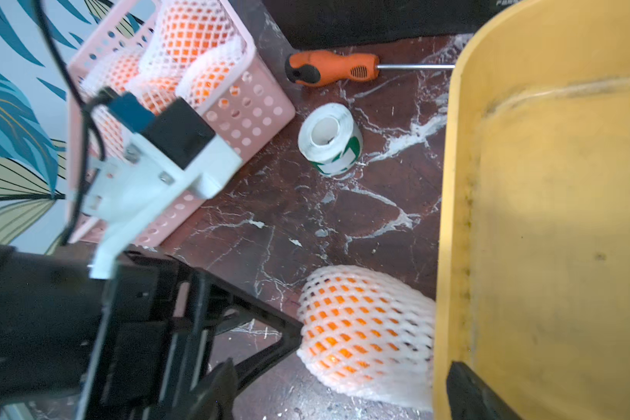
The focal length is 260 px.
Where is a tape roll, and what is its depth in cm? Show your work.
Pixel: (330, 138)
Edges: (310, 114), (353, 163)
Size in pixels = sqrt((353 - 310)**2 + (163 - 114)**2) = 65 px
Real size ~ 5.9 cm
Depth = focal length * real size / size in pixels = 260 * 5.9 / 65 = 23.6 cm
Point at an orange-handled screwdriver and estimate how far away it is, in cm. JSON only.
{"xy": [318, 68], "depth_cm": 25.7}
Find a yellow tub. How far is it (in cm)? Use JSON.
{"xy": [577, 271], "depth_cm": 15.3}
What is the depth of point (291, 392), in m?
0.208
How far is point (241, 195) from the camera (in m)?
0.289
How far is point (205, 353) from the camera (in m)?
0.116
